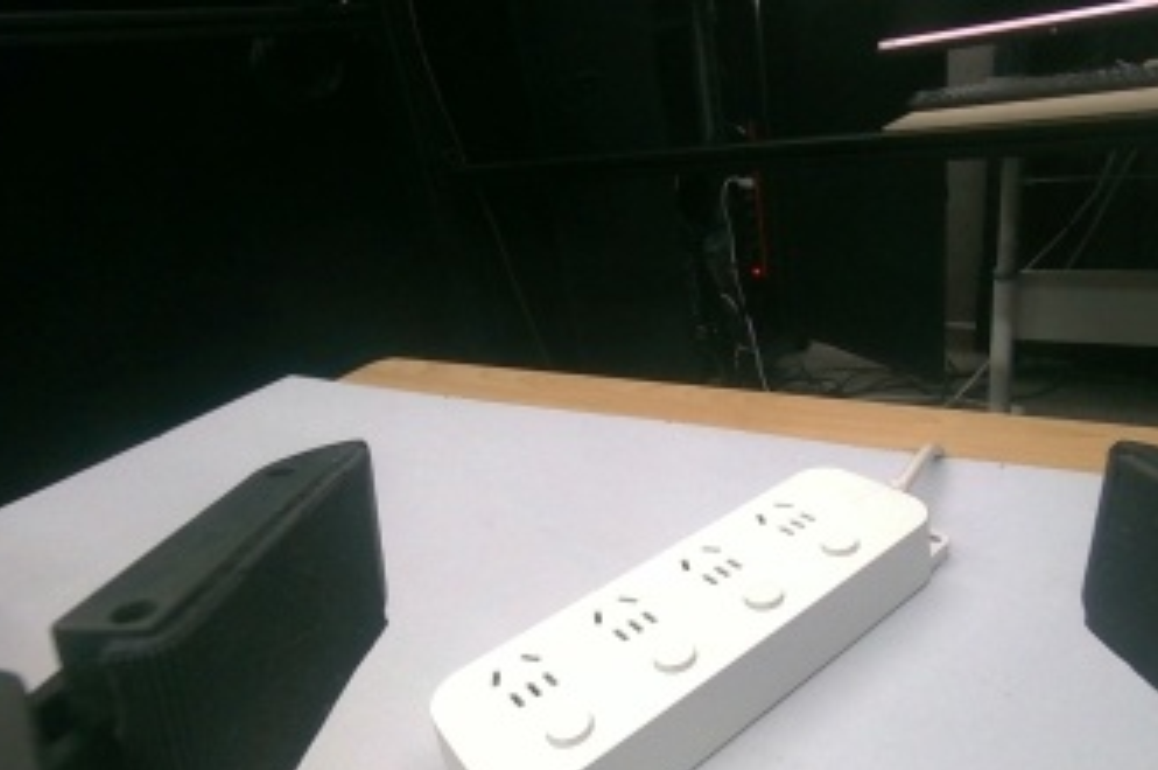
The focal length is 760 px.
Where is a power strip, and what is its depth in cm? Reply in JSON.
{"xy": [589, 712], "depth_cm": 23.4}
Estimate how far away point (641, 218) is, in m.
1.650
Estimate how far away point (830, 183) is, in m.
1.800
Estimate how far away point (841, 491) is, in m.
0.330
